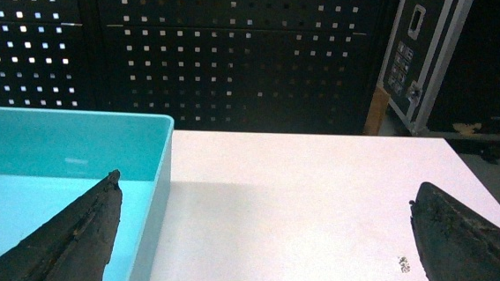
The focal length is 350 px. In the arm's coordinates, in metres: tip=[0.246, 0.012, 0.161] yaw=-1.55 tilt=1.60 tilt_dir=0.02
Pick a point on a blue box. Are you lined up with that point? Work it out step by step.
Blue box: at (36, 169)
Going straight down, the gripper lands: below the picture
Error right in the picture ≈ -0.265 m
Error up in the picture ≈ 0.277 m
Picture right, in the arm's axes = (cos(yaw), sin(yaw)) = (cos(-1.55), sin(-1.55)) = (0.021, -1.000)
Picture up, in the arm's axes = (-sin(yaw), cos(yaw)) = (1.000, 0.021)
Move = error right × picture right + error up × picture up = -0.265 × (0.021, -1.000) + 0.277 × (1.000, 0.021) = (0.271, 0.271) m
Goal = tip + move = (0.246, 0.012) + (0.271, 0.271) = (0.517, 0.283) m
Length of the move = √(0.271² + 0.271²) = 0.383 m
Lined up (within 0.02 m)? 0.383 ≥ 0.02, so no
